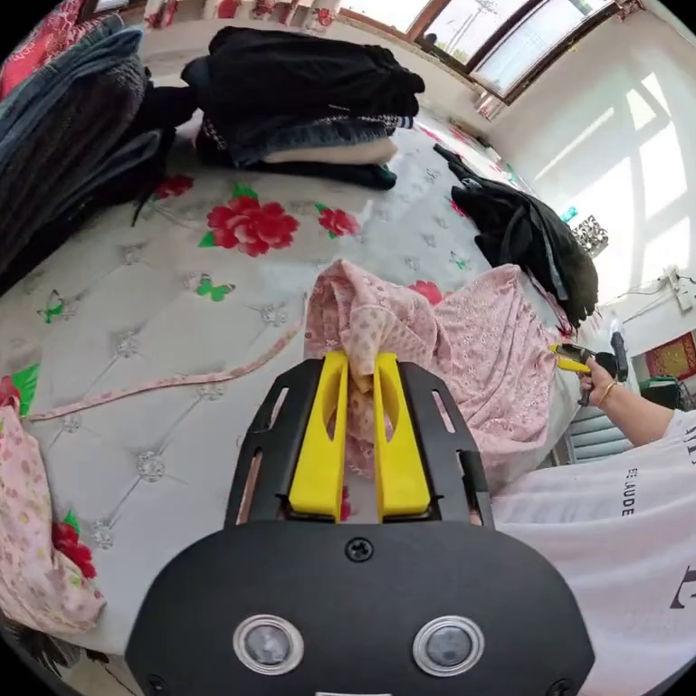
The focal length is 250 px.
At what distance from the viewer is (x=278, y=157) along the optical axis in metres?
0.450

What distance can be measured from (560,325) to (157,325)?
124.0cm

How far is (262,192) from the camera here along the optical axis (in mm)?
456

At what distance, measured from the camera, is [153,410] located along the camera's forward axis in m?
0.261

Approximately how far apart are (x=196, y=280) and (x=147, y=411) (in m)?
0.200

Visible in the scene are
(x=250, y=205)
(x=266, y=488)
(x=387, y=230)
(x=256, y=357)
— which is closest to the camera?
(x=266, y=488)

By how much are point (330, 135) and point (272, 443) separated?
1.914 ft

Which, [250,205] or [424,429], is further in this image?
[250,205]

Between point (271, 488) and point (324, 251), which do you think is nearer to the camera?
point (271, 488)

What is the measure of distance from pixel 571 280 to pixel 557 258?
0.115 meters

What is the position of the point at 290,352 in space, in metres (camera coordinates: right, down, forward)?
(-0.082, 0.006, 0.359)

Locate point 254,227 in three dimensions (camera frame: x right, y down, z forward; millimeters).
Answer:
(-170, -216, 416)

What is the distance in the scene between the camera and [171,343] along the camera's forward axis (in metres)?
0.298

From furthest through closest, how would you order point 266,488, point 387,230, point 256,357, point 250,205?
1. point 387,230
2. point 250,205
3. point 256,357
4. point 266,488

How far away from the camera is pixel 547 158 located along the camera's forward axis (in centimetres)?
145.2

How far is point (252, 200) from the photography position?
1.435 feet

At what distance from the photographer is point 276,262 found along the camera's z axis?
1.334 ft

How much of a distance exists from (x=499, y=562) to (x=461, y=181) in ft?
4.170

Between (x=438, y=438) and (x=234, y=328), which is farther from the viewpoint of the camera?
(x=234, y=328)

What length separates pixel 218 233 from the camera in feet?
1.259

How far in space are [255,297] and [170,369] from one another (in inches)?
6.33

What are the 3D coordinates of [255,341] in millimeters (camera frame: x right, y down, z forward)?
(-130, -9, 346)

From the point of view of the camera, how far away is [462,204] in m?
0.782
